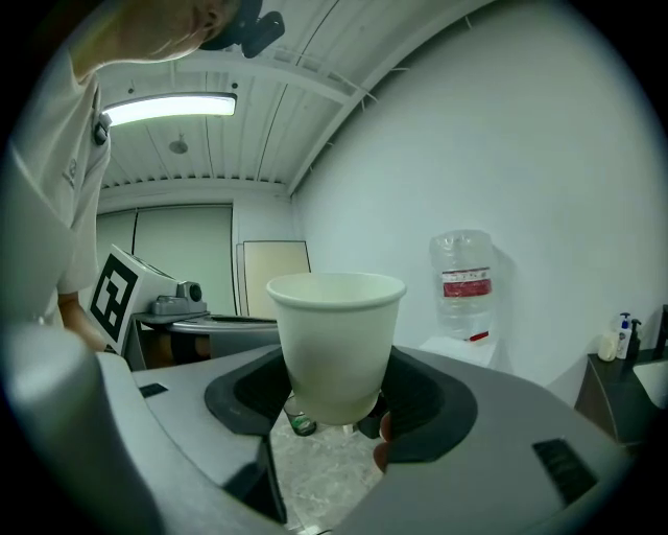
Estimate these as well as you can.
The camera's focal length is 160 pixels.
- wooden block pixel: No wooden block in this image.
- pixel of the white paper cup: <334, 344>
